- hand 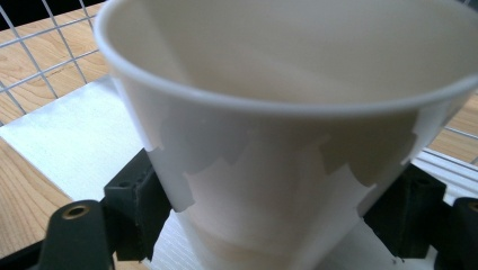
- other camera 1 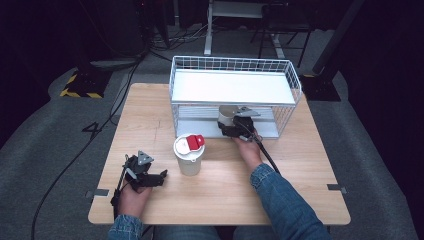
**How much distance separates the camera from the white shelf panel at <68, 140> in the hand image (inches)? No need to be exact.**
7

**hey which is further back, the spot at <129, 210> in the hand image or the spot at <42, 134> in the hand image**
spot at <42, 134> in the hand image

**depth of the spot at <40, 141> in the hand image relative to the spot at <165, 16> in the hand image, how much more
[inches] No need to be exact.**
4

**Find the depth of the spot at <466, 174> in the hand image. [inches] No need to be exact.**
6

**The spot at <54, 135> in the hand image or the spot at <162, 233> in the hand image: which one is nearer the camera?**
spot at <162, 233> in the hand image

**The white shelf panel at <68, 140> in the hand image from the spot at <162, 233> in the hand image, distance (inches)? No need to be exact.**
4

